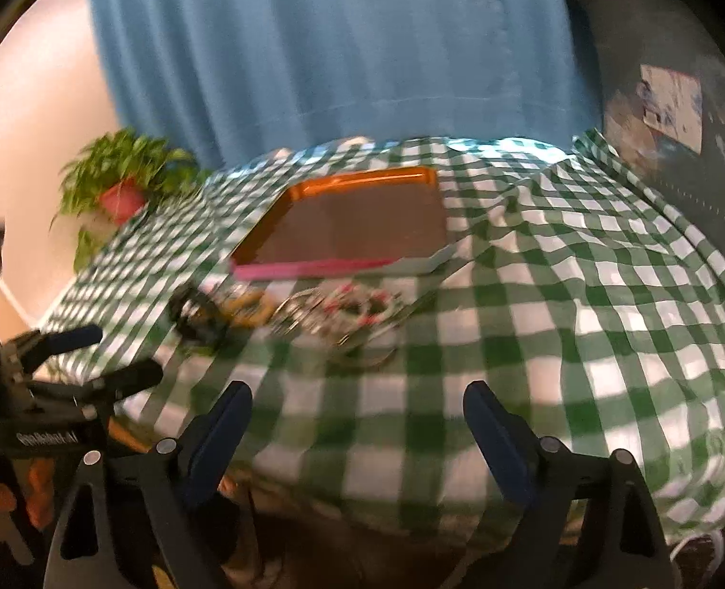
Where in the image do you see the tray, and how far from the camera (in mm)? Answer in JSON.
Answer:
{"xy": [350, 227], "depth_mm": 362}

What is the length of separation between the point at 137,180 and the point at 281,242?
0.560 meters

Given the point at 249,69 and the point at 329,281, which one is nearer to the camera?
the point at 329,281

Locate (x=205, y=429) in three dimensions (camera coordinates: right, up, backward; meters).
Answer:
(-0.047, -0.040, -0.072)

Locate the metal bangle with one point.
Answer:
[366, 347]

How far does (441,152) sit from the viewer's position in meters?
0.510

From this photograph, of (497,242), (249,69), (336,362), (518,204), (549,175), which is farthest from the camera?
(249,69)

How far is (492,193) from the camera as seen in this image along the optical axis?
14.75 inches

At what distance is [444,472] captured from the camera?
0.139m

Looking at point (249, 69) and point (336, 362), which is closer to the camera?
point (336, 362)

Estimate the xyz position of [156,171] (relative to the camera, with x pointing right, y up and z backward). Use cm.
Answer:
(-54.9, 33.5, -59.4)

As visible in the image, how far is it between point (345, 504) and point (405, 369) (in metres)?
0.100

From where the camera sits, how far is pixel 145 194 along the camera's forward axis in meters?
0.618

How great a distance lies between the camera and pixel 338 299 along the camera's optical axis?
25.4cm

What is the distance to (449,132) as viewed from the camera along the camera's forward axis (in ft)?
1.719

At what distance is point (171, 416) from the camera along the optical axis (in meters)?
0.195

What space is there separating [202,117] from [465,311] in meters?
0.801

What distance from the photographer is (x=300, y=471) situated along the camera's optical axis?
0.503 ft

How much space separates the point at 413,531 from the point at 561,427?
10.8 cm
